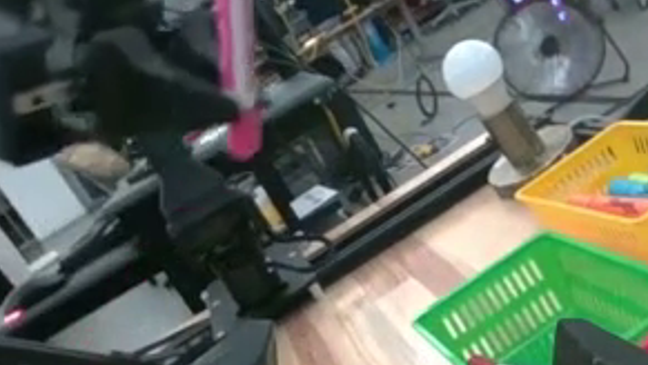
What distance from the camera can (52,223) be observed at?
416.7 centimetres

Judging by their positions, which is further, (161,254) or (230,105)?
(161,254)

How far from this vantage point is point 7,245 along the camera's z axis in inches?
164.66

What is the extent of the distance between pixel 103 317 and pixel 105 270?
0.282 ft

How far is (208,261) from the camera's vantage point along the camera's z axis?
757 mm

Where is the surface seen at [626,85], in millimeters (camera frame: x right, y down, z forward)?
(1415, -450, 3349)

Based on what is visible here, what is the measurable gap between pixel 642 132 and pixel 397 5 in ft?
12.082

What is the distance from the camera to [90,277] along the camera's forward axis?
3.987 ft

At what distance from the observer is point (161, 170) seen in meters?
0.733

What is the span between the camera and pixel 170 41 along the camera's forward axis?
42.5 centimetres

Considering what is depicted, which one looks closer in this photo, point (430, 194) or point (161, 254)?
point (430, 194)

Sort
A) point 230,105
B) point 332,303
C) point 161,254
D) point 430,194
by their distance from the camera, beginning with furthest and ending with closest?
1. point 161,254
2. point 430,194
3. point 332,303
4. point 230,105

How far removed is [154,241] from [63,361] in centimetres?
50.4

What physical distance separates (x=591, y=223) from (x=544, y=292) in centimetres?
5.6

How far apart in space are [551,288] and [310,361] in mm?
241

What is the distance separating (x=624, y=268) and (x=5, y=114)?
1.113 feet

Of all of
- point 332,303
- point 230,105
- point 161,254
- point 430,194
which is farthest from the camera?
point 161,254

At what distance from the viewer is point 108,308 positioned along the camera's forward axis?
1227mm

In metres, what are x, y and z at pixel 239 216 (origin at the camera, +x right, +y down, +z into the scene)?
(-0.087, 0.036, 0.750)

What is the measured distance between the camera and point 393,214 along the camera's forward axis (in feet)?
2.723

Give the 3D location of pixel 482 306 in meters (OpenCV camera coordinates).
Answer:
(0.105, 0.082, 0.472)

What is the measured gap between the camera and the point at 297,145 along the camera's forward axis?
52.28 inches
